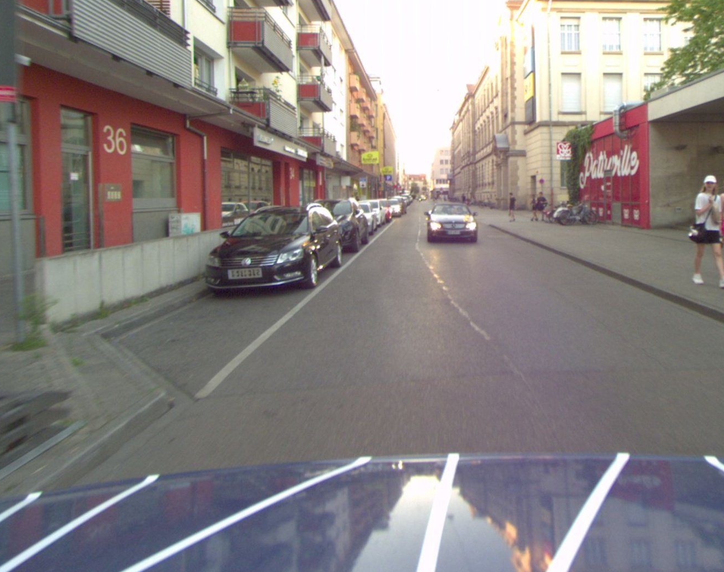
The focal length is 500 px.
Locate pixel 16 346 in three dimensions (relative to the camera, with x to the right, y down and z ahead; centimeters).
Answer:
(-356, 56, 629)

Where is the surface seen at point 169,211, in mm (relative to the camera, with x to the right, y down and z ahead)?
(-4982, -2078, 14478)

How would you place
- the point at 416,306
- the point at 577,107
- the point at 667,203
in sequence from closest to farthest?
1. the point at 416,306
2. the point at 667,203
3. the point at 577,107

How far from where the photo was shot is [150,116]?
13.1m

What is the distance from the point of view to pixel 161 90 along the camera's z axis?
1123 centimetres

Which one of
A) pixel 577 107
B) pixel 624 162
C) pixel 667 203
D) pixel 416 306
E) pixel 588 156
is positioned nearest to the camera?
pixel 416 306

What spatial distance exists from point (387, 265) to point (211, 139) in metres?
7.89

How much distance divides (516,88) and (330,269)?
3705 cm

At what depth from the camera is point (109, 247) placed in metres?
11.9

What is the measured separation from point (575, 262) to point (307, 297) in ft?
21.4

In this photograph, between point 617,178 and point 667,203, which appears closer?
point 667,203

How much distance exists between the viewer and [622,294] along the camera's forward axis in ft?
26.4

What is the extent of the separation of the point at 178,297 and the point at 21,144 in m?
3.70

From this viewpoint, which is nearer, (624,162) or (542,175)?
(624,162)

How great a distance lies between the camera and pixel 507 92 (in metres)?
45.1

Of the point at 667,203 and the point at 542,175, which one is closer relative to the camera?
the point at 667,203

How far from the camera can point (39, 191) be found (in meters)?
9.83

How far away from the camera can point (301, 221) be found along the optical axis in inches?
402

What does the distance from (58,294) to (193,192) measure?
945 centimetres

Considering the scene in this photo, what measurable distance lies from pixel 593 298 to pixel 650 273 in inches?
100

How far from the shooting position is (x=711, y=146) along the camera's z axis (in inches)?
658

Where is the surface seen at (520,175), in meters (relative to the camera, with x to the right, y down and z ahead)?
(14.27, -9.72, 42.44)

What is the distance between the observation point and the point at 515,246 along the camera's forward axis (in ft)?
52.7
